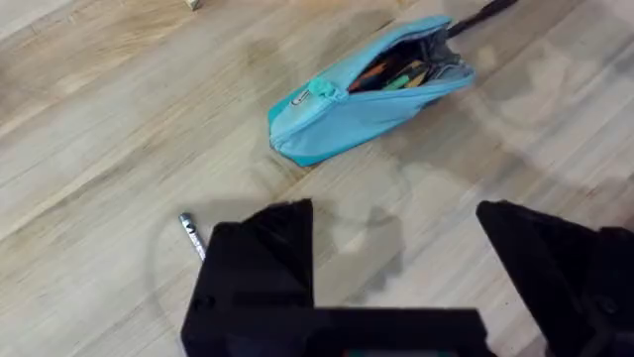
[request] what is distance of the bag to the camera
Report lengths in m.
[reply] 0.340 m
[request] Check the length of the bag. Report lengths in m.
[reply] 0.233 m
